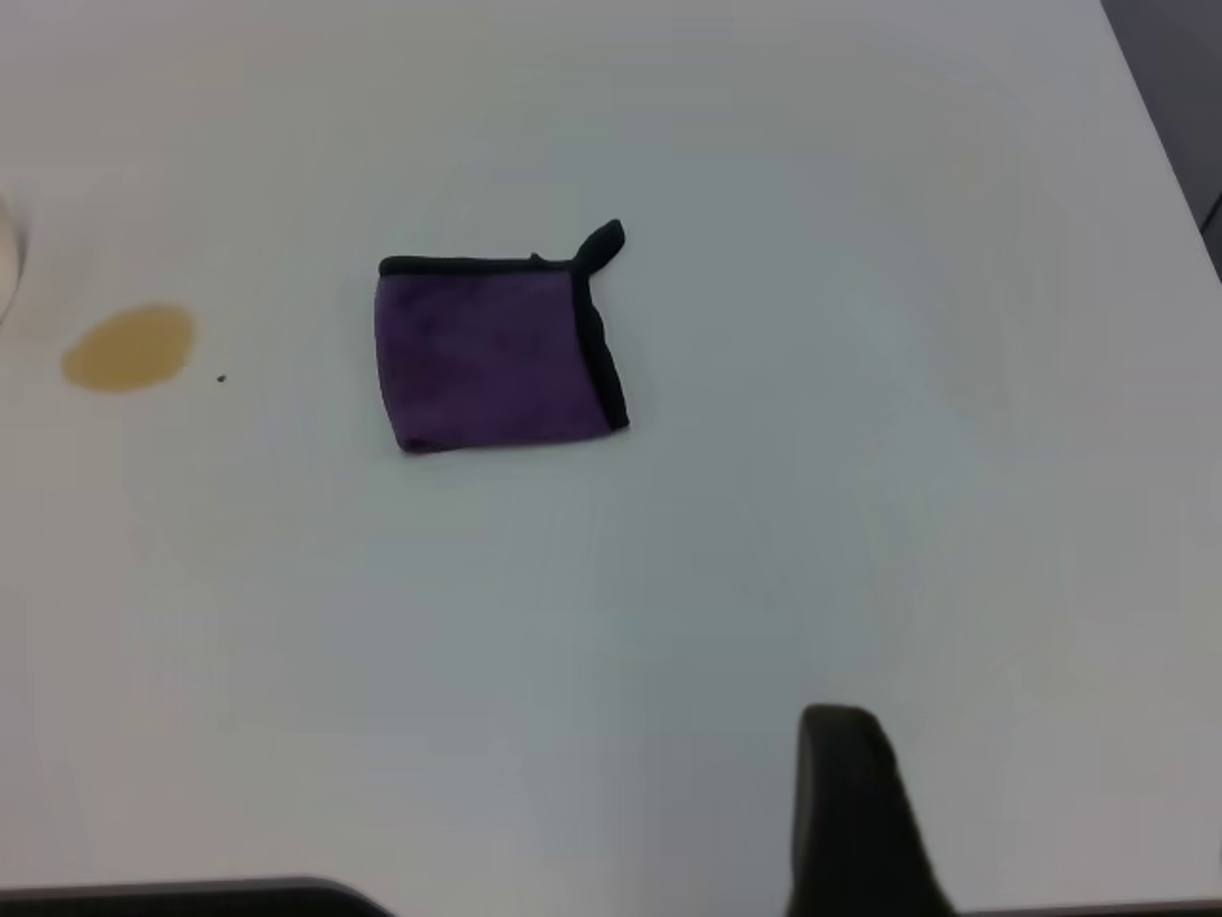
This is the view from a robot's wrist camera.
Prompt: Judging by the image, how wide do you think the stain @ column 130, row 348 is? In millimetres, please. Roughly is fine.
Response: 66 mm wide.

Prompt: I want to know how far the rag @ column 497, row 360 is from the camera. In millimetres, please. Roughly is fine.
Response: I'd estimate 579 mm.

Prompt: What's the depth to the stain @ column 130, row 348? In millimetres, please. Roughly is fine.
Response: It's about 595 mm away.

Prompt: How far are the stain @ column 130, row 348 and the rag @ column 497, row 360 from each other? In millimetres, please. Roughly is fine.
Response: I get 188 mm.

